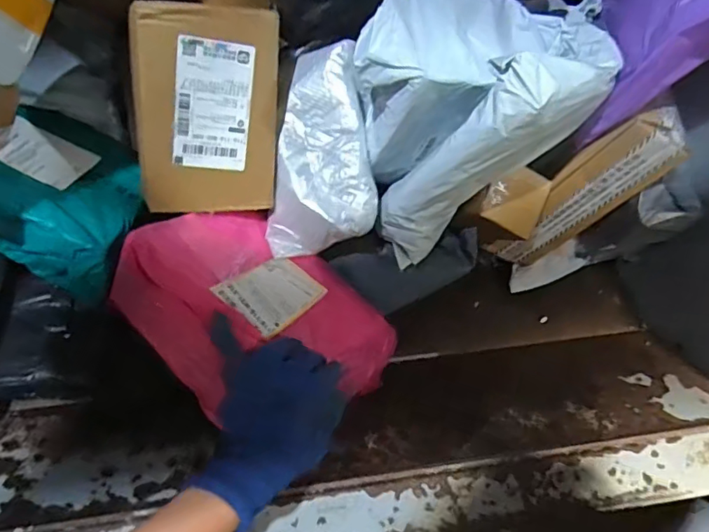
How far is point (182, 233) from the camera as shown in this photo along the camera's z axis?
1.889ft

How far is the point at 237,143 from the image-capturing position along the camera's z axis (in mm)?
590

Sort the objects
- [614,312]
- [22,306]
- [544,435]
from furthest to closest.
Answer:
[614,312]
[22,306]
[544,435]

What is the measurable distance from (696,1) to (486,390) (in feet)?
1.48

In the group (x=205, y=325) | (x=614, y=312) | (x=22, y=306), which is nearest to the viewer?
(x=205, y=325)

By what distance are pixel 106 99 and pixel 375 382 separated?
1.584 ft

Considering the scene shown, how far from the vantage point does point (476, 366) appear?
2.344ft

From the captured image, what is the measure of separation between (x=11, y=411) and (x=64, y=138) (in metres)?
0.33

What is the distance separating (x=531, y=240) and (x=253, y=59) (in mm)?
429

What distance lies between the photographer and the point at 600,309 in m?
0.79

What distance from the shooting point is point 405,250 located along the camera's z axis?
0.64 m

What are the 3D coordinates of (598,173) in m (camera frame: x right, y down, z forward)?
(0.287, -0.108, 0.639)

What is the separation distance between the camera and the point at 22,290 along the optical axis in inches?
26.58

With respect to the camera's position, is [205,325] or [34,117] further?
[34,117]

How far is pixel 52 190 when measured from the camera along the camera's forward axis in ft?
2.00

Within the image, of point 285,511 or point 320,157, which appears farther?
point 320,157

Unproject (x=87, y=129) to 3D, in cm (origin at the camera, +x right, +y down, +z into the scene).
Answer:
(-33.6, -17.1, 68.4)

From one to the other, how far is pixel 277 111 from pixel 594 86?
327 mm

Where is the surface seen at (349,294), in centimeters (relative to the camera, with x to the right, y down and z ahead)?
(-0.5, 3.3, 63.9)

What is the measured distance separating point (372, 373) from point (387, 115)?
0.924 feet

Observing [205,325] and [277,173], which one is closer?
[205,325]

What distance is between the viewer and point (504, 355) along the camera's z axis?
2.426 feet

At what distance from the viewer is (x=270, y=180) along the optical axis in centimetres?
62.0
